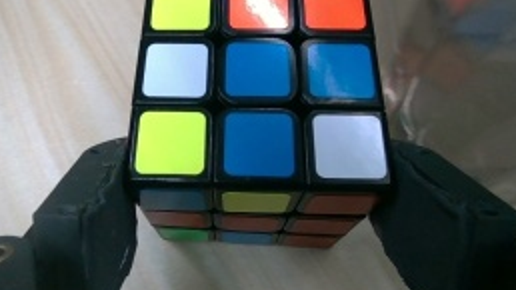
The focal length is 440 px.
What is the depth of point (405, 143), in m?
0.092
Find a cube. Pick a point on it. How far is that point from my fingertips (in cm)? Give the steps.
Where the fingertips would meet: at (249, 165), depth ≈ 11.2 cm
Cube: at (257, 71), depth ≈ 8.9 cm
Ahead = object depth - fingertip depth = 8.9 - 11.2 = -2.3 cm
Right of the fingertips ≈ 0.0 cm
Down from the fingertips ≈ -2.1 cm
Total distance = sqrt(ahead^2 + right^2 + down^2) = sqrt((-2.3)^2 + 0.0^2 + (-2.1)^2) = 3.1 cm
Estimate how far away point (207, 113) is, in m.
0.086
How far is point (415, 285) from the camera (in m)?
0.079
